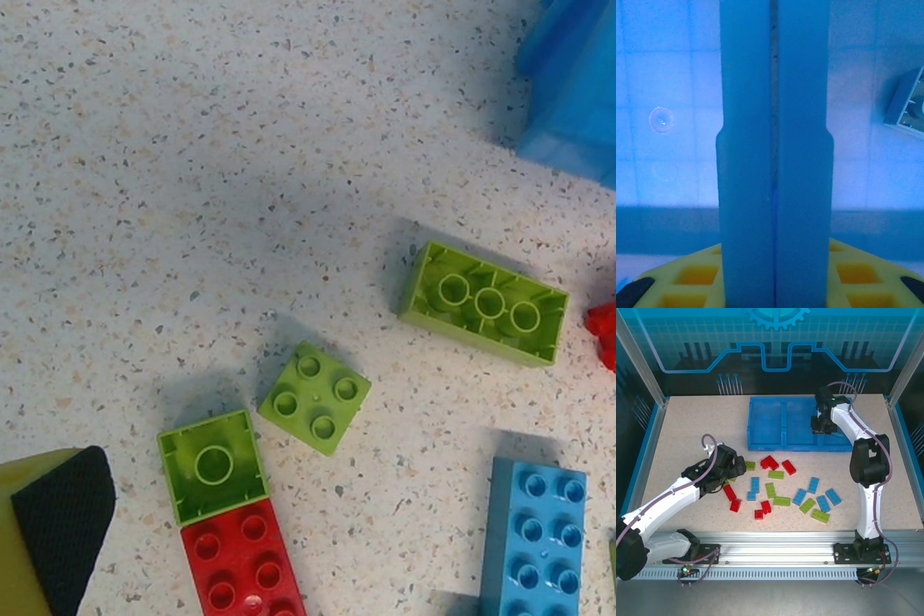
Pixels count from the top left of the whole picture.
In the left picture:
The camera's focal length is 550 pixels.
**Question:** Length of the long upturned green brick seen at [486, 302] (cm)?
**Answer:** Roughly 6.6 cm.

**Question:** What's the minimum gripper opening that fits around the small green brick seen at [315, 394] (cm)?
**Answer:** Roughly 3.1 cm.

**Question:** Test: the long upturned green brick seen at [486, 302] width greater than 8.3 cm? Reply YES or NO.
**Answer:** NO.

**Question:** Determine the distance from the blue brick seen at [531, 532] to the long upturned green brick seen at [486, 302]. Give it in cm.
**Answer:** Roughly 9.0 cm.

